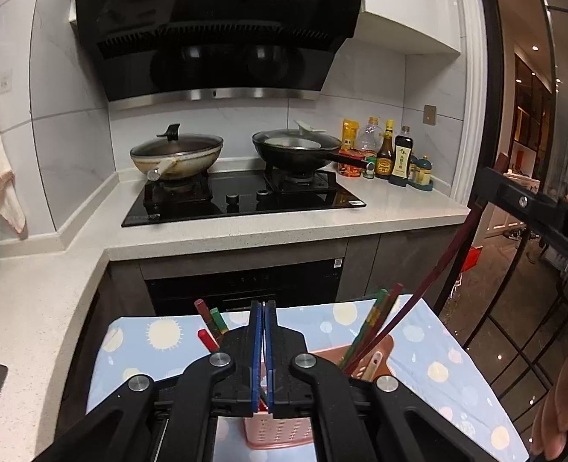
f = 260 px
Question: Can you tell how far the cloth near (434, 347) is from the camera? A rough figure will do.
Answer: ~423 mm

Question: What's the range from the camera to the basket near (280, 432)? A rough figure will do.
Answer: ~234 mm

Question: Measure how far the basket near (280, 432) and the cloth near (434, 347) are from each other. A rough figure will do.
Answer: ~357 mm

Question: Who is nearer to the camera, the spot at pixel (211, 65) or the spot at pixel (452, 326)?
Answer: The spot at pixel (211, 65)

